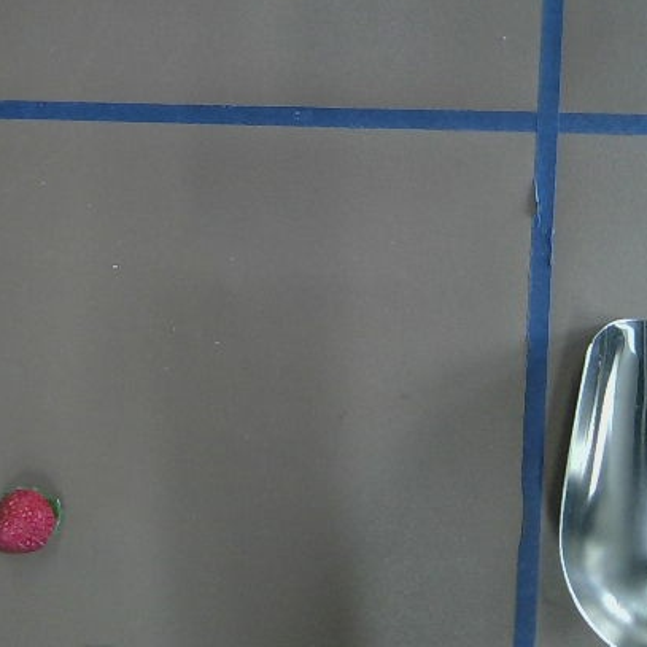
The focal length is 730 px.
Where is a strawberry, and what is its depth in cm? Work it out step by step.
Location: (24, 519)
Edge pixels: (23, 488), (23, 552)
Apparent size = 552 - 488 = 64 px
Actual size ≈ 3.0 cm
Depth = focal length × actual size / apparent size = 730 × 3.0 / 64 = 34.2 cm
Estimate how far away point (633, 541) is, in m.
0.329
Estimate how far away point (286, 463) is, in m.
0.367
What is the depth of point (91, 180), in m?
0.385
